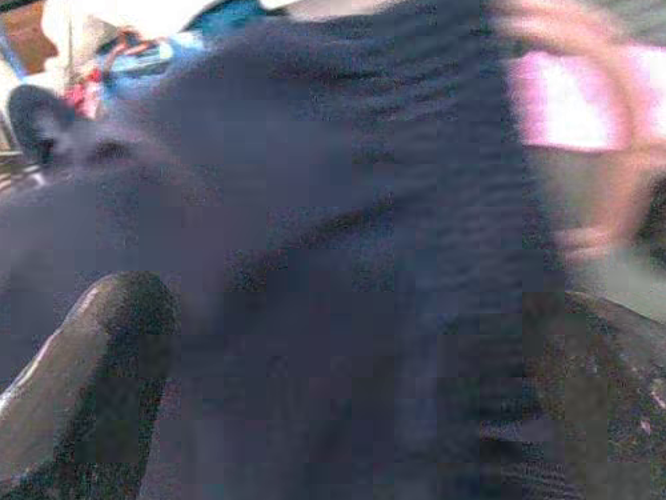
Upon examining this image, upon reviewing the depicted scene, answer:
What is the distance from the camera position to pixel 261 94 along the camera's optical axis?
0.345ft

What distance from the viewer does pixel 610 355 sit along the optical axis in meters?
0.075

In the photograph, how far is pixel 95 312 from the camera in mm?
77

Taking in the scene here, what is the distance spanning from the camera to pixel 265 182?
102mm

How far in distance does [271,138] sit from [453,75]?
36mm

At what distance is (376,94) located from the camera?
0.101m

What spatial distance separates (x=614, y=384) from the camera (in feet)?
0.248

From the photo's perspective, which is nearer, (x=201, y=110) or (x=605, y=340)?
(x=605, y=340)

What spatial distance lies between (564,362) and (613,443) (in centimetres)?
1.6

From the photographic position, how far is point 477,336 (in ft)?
0.347

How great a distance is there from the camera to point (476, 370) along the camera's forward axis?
107 millimetres

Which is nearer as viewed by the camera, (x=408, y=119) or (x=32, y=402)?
(x=32, y=402)

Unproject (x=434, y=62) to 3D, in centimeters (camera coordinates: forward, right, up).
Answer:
(9.9, 1.8, 3.4)

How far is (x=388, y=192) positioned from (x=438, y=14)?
33 mm

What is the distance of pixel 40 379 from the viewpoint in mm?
64

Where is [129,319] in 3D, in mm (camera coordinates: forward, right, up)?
(79, -31, -11)

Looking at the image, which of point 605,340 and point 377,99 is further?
point 377,99

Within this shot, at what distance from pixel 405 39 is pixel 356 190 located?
0.028 m

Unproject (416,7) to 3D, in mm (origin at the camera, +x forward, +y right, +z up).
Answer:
(98, 15, 44)

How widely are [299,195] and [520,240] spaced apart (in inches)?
1.69
